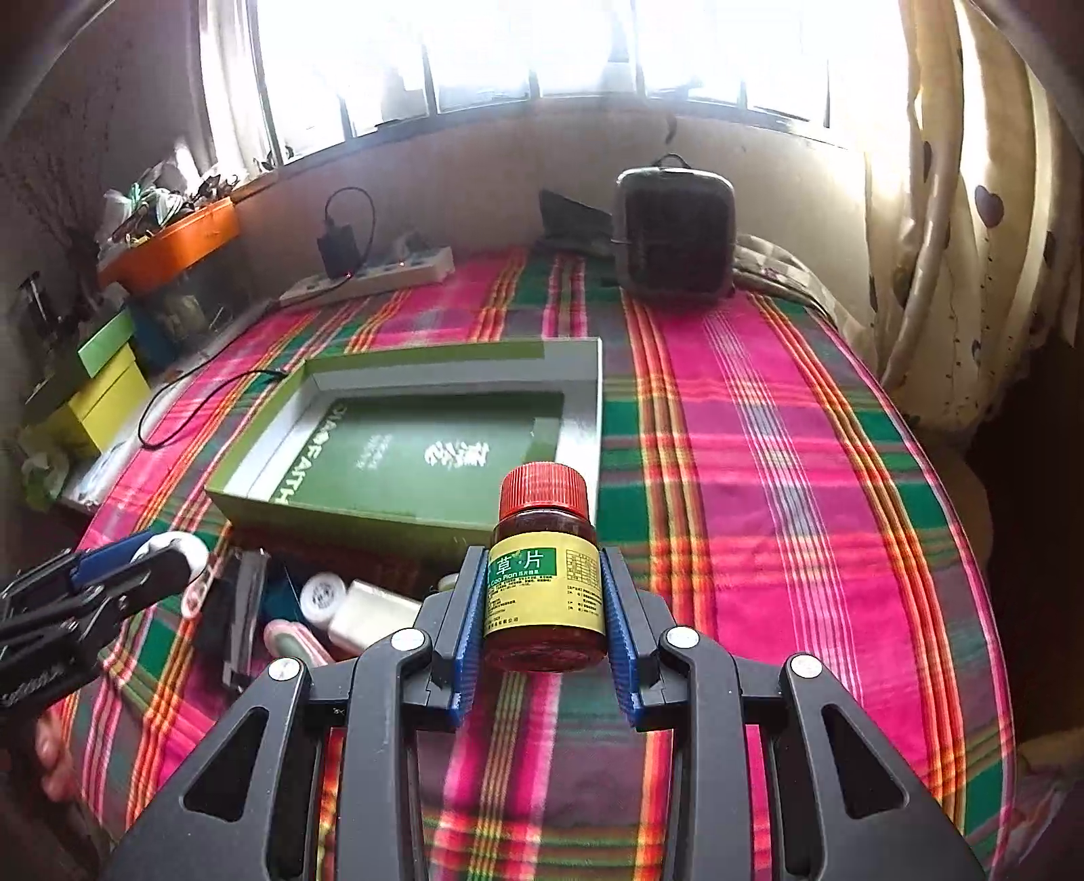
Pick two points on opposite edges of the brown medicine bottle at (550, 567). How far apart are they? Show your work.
Real size: about 2.8 cm
Endpoints: (488, 567), (599, 567)
Size in pixels = 599 - 488 = 111 px
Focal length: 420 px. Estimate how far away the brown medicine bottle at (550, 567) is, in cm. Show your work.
Depth = focal length * real size / size in pixels = 420 * 2.8 / 111 = 10.6 cm
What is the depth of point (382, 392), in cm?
30.9
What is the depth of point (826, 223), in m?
0.425
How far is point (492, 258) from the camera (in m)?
0.518
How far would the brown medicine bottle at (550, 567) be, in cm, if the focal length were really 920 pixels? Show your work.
Depth = focal length * real size / size in pixels = 920 * 2.8 / 111 = 23.2 cm
